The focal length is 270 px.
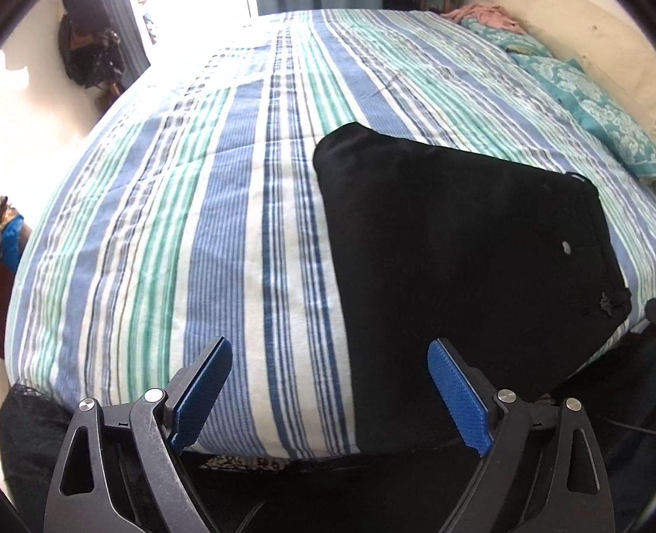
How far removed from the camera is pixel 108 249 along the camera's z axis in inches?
9.53

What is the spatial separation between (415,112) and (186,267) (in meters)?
0.381

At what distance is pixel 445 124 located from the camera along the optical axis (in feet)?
1.099

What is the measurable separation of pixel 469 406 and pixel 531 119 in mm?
619

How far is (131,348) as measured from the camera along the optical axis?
0.185 meters

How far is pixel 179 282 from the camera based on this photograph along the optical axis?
8.45 inches

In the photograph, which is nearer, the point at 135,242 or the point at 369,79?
the point at 135,242

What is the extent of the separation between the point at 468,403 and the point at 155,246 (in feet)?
0.944

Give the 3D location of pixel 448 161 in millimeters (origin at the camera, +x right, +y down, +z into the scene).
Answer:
(105, -92, 204)

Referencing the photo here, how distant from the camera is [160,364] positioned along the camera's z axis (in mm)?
179

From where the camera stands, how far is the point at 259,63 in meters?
0.488

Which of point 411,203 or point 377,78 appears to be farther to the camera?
point 377,78

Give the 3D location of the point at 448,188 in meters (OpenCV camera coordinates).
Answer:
(0.099, -0.065, 0.197)

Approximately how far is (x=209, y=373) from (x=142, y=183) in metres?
0.339

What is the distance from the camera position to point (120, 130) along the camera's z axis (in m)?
0.403

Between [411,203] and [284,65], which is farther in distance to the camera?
[284,65]

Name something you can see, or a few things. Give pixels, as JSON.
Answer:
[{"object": "pants", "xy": [461, 257]}]

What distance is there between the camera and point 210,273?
0.215 m
